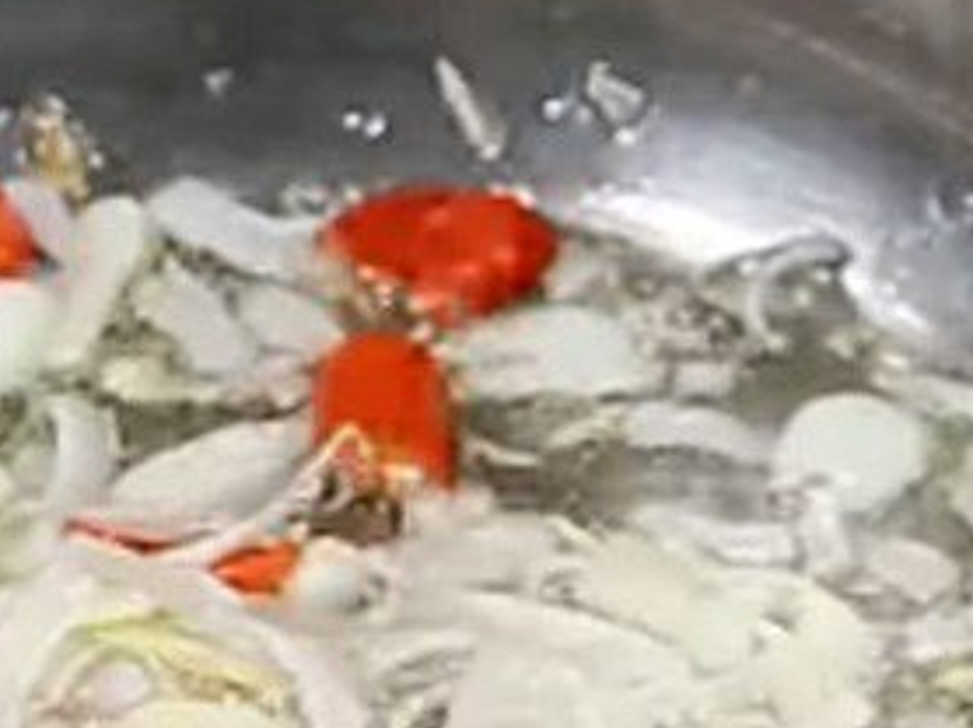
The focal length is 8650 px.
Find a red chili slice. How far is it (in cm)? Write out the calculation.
Position in the image: (446, 246)
Opposite edges: (323, 232), (551, 260)
Span in the image = sqrt((551 - 323)**2 + (260 - 232)**2) = 230 px
Actual span ~ 1.9 cm
Distance = focal length * actual span / span in the image = 8650 * 1.9 / 230 = 71.5 cm
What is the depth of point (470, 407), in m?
0.71
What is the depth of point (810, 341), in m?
0.72
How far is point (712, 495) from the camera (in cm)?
70.5
